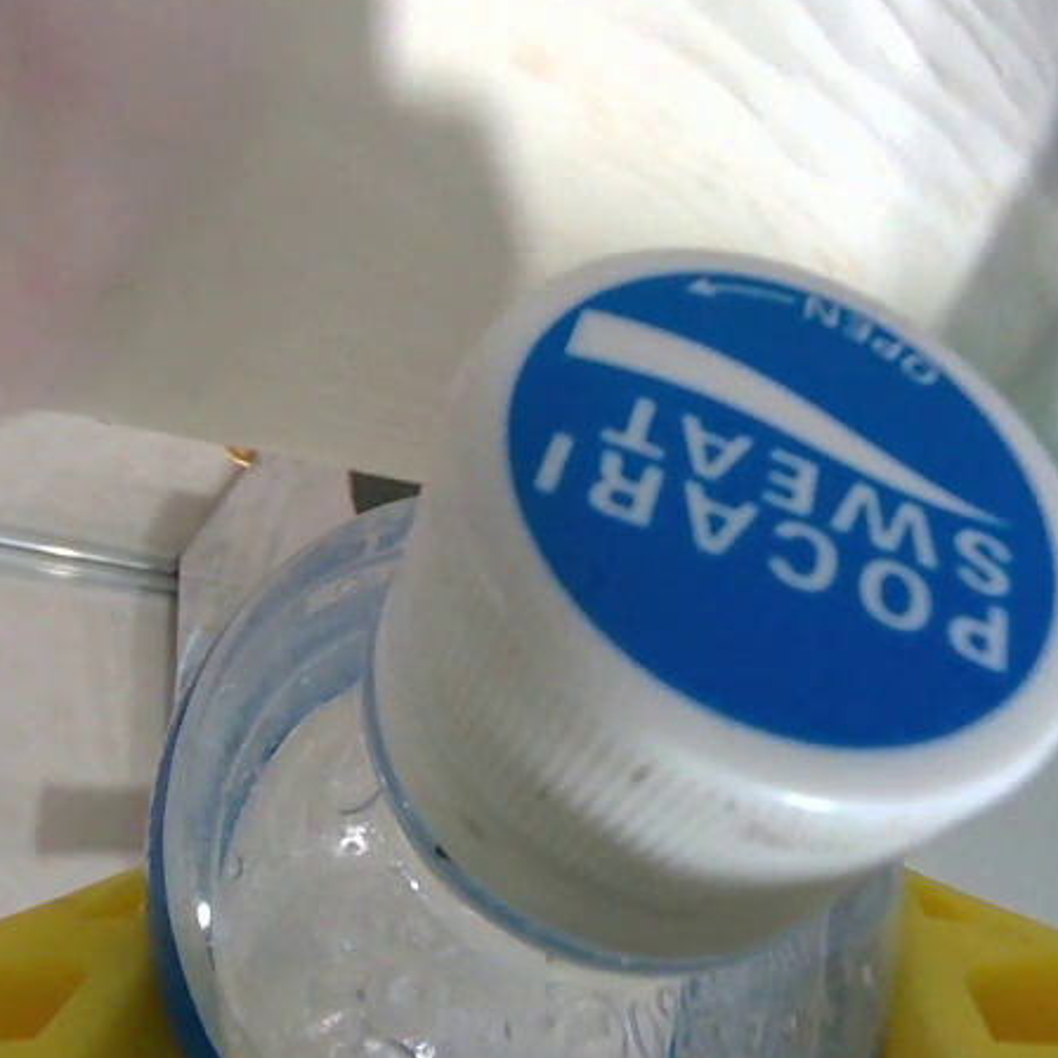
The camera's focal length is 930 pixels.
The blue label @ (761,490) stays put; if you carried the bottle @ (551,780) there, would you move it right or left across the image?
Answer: right
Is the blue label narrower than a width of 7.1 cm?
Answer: yep
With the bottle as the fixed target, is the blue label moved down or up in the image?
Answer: down
